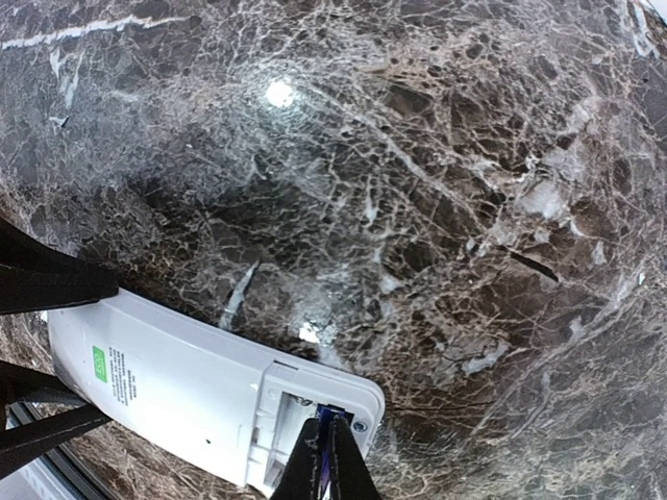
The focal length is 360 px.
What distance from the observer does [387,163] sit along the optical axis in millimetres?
97

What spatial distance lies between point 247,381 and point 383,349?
0.135ft

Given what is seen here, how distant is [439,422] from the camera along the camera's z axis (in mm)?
102

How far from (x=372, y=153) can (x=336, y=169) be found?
1.1cm

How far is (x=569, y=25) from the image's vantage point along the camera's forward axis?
0.077m

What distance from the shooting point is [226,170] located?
0.109 m

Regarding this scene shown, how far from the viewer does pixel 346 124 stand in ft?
0.323

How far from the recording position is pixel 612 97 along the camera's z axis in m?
0.077

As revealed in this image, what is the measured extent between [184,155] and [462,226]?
0.092 metres

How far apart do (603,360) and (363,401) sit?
0.079m

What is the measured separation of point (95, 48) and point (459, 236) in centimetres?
16.7

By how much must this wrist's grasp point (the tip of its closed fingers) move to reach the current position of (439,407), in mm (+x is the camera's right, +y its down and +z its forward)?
(36, -2, 8)

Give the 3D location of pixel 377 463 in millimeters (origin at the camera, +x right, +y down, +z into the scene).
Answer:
(19, 74, 109)

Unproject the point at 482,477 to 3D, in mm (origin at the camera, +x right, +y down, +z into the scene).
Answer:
(56, 80, 100)

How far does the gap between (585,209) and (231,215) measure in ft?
0.355

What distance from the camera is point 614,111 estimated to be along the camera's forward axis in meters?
0.077

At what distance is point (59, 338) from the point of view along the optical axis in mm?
116

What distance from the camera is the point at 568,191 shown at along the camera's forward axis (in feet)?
0.278

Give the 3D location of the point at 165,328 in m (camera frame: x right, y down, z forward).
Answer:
(-0.050, 0.024, 0.103)

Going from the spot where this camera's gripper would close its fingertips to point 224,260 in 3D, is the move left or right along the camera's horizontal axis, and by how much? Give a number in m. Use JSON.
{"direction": "left", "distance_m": 0.033}

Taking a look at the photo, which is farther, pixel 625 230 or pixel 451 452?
pixel 451 452

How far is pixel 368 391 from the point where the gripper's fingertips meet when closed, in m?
0.018

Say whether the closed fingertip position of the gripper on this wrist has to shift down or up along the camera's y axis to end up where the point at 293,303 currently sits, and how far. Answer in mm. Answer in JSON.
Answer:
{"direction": "up", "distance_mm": 36}
